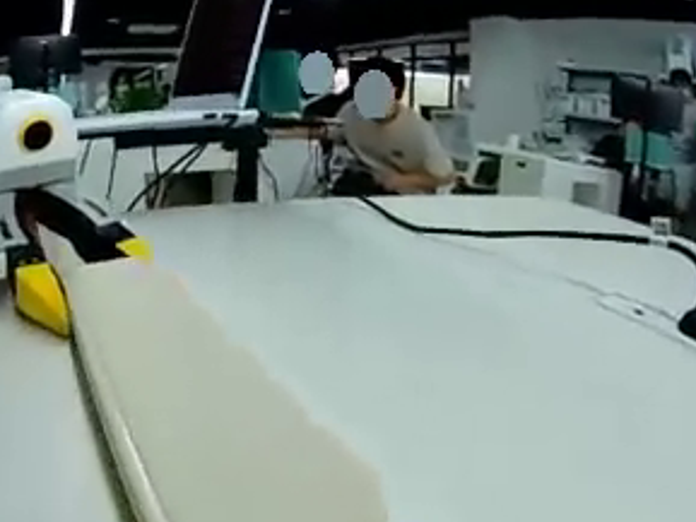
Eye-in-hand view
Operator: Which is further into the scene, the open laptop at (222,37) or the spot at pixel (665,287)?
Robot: The open laptop at (222,37) is further.
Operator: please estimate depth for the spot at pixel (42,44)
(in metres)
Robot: That's 3.038 m.
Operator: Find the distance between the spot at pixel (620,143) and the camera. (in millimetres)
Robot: It's about 3375 mm away.
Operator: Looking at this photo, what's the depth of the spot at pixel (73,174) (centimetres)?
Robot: Approximately 33.1 cm.
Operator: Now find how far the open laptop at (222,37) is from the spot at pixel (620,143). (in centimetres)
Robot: Estimated: 355.8 cm.
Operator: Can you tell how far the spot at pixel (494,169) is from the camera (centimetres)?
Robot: Somewhere near 339.7 cm.
